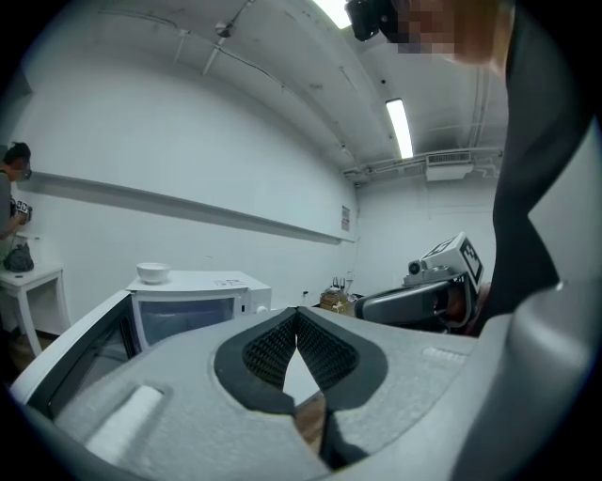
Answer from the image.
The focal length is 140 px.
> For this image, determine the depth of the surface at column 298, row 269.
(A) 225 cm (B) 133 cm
(A)
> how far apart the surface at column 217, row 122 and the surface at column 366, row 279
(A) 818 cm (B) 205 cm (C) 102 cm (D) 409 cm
(D)
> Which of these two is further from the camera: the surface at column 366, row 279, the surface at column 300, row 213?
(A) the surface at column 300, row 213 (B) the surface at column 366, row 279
(B)
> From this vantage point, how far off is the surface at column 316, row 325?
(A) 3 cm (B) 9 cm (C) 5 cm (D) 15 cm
(B)
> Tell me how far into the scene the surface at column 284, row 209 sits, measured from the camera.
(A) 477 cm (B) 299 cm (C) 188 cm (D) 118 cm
(C)
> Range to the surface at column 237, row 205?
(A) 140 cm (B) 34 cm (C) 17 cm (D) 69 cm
(A)
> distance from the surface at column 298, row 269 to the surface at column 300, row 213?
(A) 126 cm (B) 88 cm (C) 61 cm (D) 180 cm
(B)
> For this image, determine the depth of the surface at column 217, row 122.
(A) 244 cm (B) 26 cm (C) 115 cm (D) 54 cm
(C)
